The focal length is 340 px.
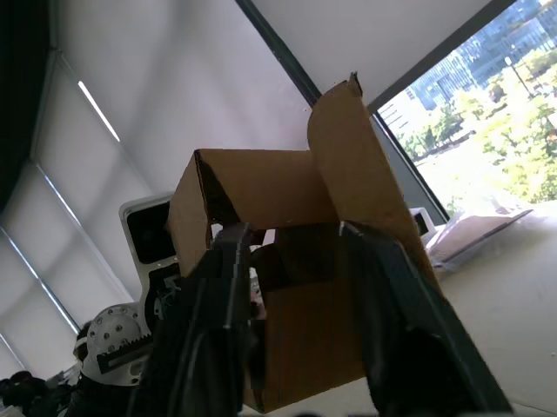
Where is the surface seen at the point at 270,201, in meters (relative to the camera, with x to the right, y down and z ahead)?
(-0.003, -0.002, 0.120)

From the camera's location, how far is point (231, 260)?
0.076 m

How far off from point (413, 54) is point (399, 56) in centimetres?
3.9

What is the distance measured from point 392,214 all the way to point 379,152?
0.055 ft

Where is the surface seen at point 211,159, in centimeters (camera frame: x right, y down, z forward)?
(-2.3, -1.7, 11.9)

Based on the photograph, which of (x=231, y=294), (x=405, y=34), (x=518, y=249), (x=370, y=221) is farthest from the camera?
(x=405, y=34)

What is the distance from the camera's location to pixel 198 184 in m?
0.120

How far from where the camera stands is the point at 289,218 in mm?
119

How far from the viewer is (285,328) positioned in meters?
0.106

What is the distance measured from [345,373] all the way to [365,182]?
0.060m

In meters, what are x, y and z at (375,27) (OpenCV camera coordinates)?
(0.251, -0.462, 0.862)

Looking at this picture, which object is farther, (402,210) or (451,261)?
(451,261)

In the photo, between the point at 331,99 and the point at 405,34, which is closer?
the point at 331,99

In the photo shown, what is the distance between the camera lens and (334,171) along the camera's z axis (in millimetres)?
104

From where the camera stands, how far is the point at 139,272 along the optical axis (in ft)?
0.758

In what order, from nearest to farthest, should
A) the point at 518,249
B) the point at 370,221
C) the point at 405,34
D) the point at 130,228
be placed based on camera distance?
the point at 370,221 → the point at 130,228 → the point at 518,249 → the point at 405,34

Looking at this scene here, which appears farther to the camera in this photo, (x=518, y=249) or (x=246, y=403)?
(x=518, y=249)

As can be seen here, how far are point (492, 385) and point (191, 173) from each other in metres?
0.106

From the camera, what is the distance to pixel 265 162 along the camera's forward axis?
125 mm

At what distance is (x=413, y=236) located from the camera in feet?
0.271

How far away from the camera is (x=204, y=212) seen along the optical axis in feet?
0.389

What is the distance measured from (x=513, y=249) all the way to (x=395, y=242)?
0.461 meters

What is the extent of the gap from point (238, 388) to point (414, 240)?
2.05 inches
